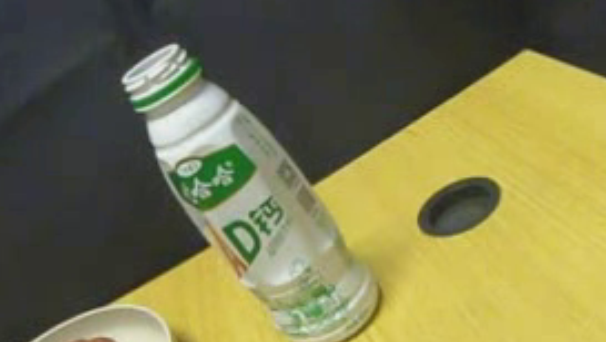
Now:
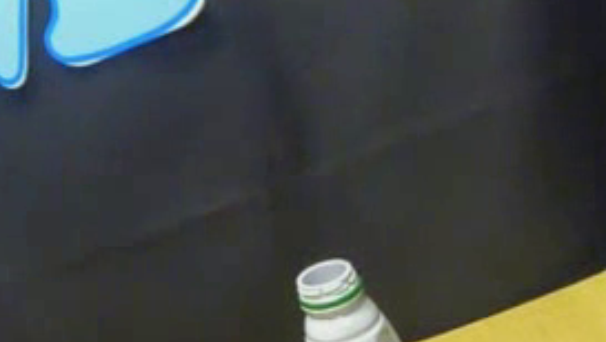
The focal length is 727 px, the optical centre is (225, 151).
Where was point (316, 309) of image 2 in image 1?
[149, 105]
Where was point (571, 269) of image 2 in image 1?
[486, 57]
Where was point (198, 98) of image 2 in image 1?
out of view
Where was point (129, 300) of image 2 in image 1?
[11, 201]
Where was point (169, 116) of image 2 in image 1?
out of view
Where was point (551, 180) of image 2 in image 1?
out of view
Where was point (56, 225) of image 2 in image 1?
out of view
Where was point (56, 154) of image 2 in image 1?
out of view
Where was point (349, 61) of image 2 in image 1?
out of view
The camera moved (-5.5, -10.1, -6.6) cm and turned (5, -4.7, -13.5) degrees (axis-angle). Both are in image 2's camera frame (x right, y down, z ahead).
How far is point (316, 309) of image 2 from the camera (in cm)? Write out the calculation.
In image 1: (149, 105)
Lens distortion: too large to triangulate
Depth ~ 40.5 cm
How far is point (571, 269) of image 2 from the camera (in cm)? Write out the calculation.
In image 1: (486, 57)
Lens distortion: too large to triangulate
Depth ~ 66.3 cm
